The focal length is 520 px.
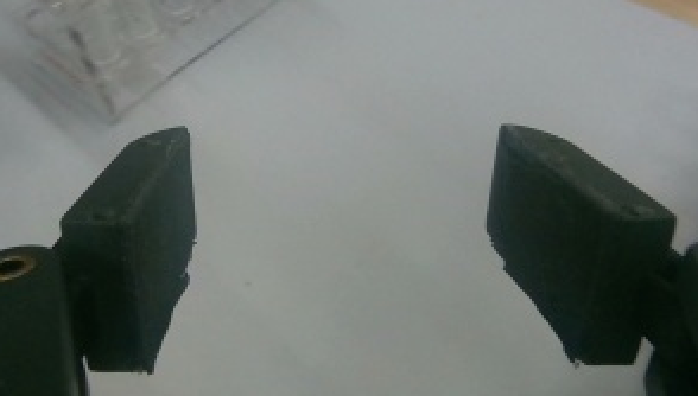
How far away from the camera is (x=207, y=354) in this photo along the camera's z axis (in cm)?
19.9

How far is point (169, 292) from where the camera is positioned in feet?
0.279

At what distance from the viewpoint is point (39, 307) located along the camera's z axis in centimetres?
6.0

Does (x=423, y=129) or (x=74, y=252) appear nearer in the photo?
(x=74, y=252)

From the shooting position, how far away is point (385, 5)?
1.036ft

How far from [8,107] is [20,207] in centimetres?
6.9

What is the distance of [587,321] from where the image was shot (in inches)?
3.19

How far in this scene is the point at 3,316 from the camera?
59mm

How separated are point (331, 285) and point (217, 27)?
0.559 ft

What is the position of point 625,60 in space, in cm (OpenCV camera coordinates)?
(15.3, -7.7, 29.6)

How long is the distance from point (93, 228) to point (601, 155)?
0.816ft

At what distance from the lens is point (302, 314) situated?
20.9 cm

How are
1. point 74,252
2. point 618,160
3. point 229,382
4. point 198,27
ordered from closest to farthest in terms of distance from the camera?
point 74,252 < point 229,382 < point 618,160 < point 198,27

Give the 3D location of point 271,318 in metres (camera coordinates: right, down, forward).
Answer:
(-0.031, 0.048, 0.208)

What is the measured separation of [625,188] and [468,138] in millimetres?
184

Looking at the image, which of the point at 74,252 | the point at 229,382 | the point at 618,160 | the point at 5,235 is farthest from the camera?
the point at 618,160

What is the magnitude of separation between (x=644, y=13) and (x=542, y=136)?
0.282 metres

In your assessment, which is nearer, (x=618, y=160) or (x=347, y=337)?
(x=347, y=337)

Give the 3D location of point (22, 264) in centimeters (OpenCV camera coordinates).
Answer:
(-4.5, 0.9, 6.7)

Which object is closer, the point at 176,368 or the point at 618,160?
the point at 176,368

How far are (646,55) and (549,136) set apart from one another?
0.816 ft

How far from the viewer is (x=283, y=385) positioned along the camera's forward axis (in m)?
0.195

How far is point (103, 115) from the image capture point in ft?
0.851
